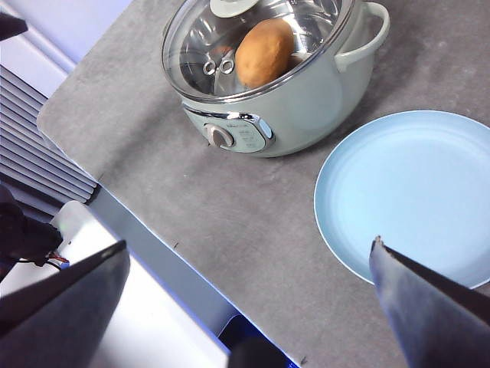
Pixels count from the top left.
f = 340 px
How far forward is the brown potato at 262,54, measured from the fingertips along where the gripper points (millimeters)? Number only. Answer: 328
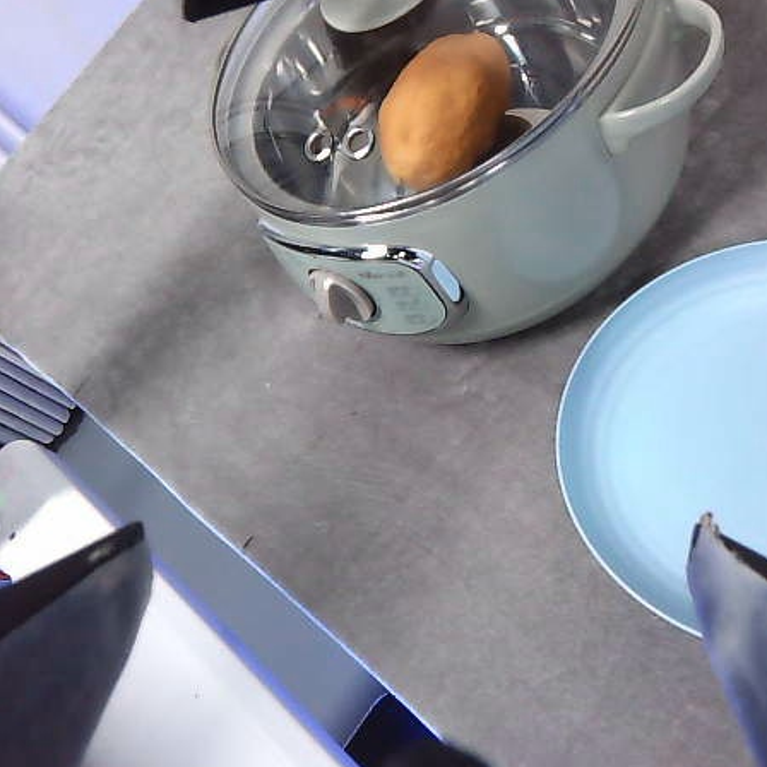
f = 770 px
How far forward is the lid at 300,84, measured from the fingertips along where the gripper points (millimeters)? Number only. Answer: 383
